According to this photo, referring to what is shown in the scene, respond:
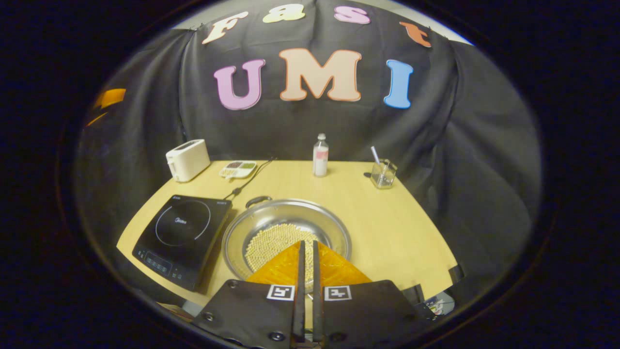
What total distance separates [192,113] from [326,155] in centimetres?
82.7

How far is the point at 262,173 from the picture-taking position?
2.269 ft

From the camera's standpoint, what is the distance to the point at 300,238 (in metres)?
0.38

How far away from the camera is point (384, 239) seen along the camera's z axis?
0.37m

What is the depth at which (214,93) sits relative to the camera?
1.907 ft

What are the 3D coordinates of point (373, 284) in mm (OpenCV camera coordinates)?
(35, 67, 62)

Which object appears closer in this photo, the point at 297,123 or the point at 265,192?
the point at 265,192

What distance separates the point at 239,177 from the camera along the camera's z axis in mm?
619

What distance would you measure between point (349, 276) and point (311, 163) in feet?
2.40

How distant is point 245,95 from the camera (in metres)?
0.60

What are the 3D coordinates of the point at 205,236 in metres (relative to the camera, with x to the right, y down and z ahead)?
(-0.257, 0.161, 0.295)

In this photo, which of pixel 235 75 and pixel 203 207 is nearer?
pixel 203 207

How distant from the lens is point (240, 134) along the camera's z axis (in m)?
0.74

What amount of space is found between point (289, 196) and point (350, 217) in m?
0.23

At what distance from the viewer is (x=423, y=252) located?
0.30 meters

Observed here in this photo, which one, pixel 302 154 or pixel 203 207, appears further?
pixel 302 154

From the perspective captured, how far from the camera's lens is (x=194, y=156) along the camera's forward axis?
0.59 metres

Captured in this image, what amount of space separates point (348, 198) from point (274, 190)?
276 millimetres

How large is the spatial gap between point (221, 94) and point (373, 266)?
38.70 inches

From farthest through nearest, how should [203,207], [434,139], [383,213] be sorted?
[434,139] → [383,213] → [203,207]

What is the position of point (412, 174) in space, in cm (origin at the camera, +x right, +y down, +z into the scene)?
(64.3, -3.0, 83.1)

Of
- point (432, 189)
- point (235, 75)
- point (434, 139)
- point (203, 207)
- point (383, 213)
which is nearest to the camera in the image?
point (203, 207)

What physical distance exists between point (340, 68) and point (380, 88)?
0.696 feet
